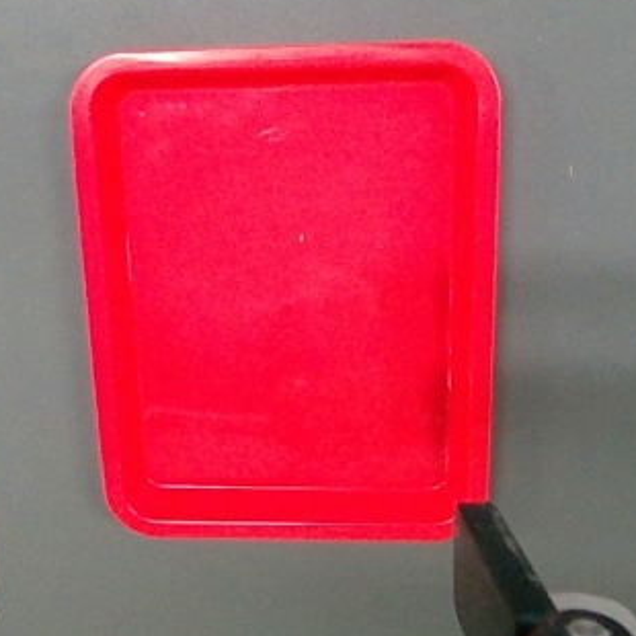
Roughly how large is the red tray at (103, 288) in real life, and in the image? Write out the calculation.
Actual span ≈ 32.9 cm
Edge pixels: (286, 48), (286, 538)
Span in pixels = 538 - 48 = 490 px
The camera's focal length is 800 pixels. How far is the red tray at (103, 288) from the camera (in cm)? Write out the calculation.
Depth = focal length × actual span / span in pixels = 800 × 32.9 / 490 = 53.7 cm
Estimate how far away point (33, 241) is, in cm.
54.5
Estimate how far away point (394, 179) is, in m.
0.515
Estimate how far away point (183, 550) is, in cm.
59.1
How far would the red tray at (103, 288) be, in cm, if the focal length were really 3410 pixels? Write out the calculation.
Depth = focal length × actual span / span in pixels = 3410 × 32.9 / 490 = 229.0 cm
